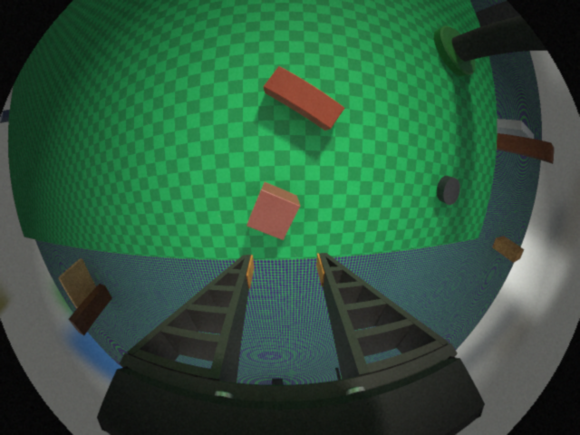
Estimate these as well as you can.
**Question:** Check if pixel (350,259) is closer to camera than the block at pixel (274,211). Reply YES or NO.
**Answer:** NO

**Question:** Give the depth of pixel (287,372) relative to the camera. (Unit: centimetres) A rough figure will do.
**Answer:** approx. 199 cm

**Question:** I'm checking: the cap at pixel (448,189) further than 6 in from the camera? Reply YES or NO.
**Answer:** YES

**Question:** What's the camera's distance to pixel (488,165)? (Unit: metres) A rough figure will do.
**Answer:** approx. 0.21 m

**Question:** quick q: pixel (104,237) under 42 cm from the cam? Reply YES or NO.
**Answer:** YES

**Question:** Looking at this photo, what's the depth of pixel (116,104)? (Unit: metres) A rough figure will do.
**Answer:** approx. 0.15 m

